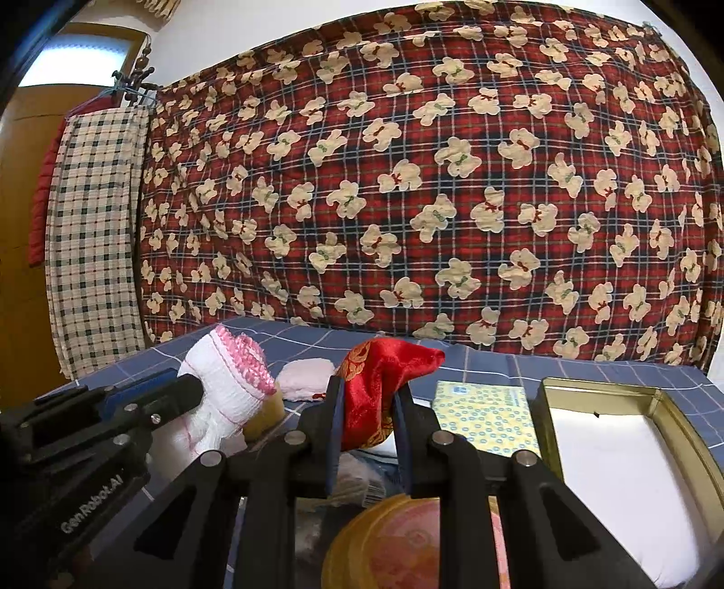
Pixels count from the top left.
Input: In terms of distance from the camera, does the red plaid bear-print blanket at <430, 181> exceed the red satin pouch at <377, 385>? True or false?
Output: True
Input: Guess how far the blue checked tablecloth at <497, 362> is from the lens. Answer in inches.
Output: 16.5 inches
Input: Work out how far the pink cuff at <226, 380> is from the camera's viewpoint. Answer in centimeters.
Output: 13.1 centimeters
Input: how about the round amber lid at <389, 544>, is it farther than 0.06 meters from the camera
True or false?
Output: True
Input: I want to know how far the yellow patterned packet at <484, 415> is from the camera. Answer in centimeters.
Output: 20.0 centimeters
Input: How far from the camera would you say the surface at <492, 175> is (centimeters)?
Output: 37.7 centimeters
